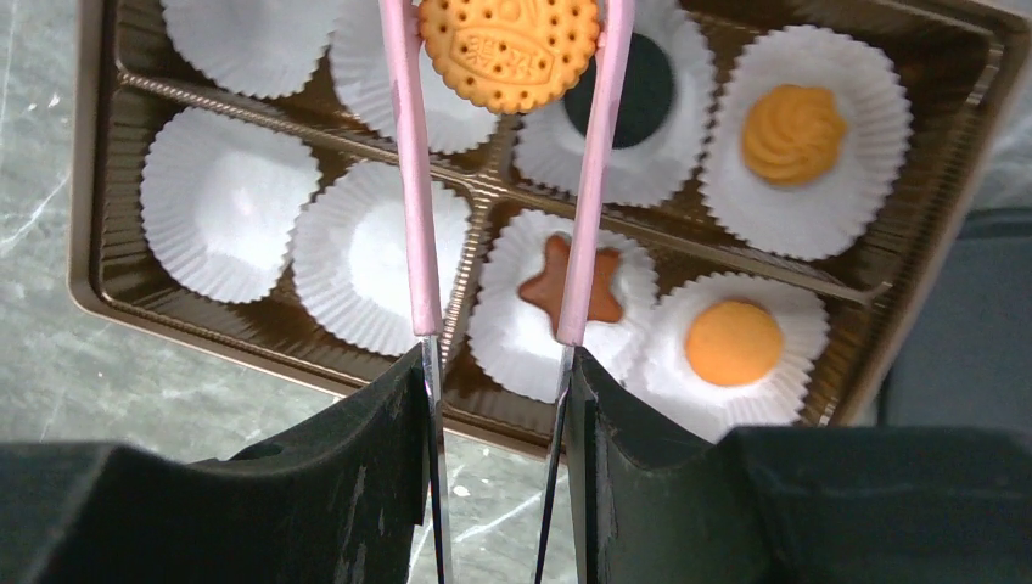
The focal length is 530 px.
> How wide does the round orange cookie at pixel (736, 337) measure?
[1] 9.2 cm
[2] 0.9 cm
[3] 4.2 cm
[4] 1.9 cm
3
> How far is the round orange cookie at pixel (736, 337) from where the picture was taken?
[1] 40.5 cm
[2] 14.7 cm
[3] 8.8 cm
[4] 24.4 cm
4
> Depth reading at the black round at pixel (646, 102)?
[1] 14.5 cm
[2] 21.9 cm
2
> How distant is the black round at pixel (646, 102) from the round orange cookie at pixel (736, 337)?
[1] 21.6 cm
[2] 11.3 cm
2
